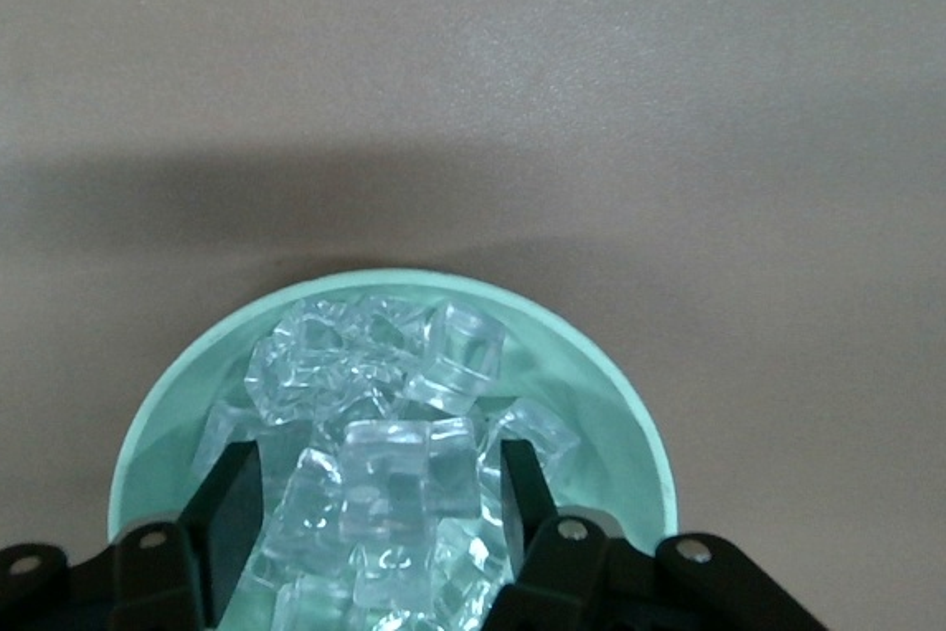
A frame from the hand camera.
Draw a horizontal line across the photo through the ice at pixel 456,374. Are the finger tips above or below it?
below
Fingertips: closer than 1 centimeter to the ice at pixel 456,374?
no
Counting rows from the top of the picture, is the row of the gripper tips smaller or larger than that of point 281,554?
smaller
